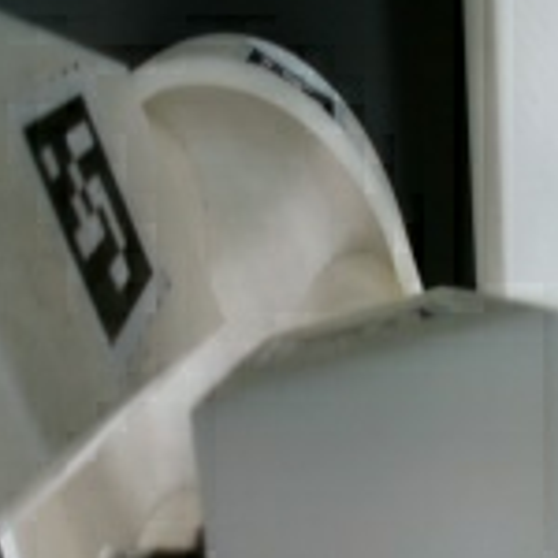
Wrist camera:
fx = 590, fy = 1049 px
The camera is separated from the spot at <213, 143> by 14.2 centimeters.
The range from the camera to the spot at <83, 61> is 10.8 centimeters.
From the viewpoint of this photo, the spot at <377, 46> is 14.4 centimeters away.
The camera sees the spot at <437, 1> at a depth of 14.0 centimeters.
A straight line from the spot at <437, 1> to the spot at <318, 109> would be 3.7 centimeters long.
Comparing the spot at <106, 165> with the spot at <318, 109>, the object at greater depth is the spot at <318, 109>.
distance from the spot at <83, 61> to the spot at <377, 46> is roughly 6.9 centimeters
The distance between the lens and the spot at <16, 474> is 6.8 centimeters.
